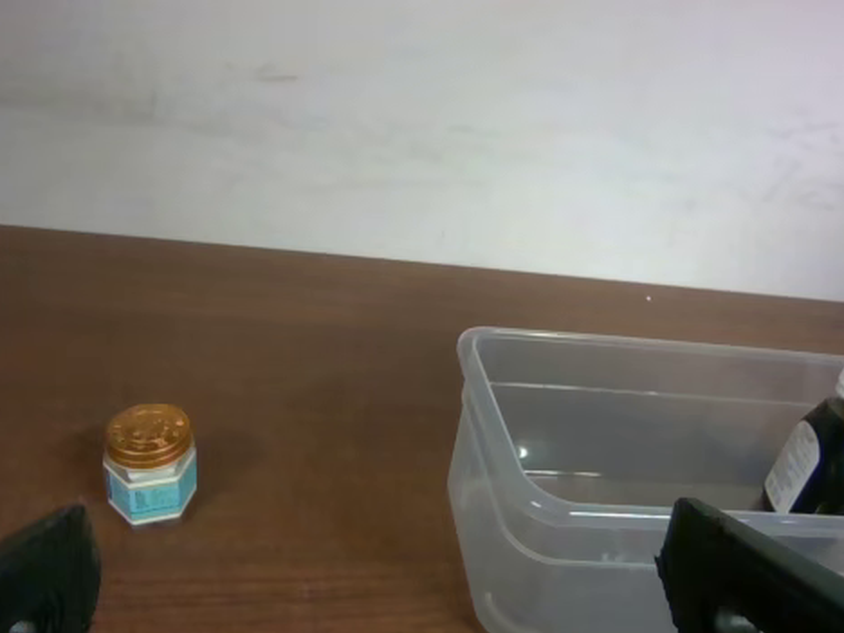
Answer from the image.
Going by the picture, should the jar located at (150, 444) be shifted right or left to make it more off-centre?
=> left
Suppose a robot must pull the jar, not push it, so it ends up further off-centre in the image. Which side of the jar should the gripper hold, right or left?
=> left
